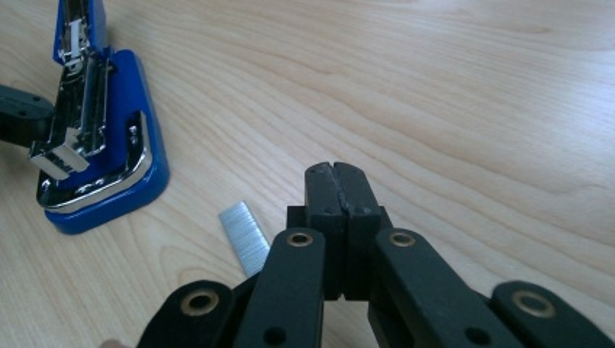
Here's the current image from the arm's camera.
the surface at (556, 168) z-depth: 13 cm
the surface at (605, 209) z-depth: 12 cm
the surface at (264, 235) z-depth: 13 cm
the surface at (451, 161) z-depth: 14 cm
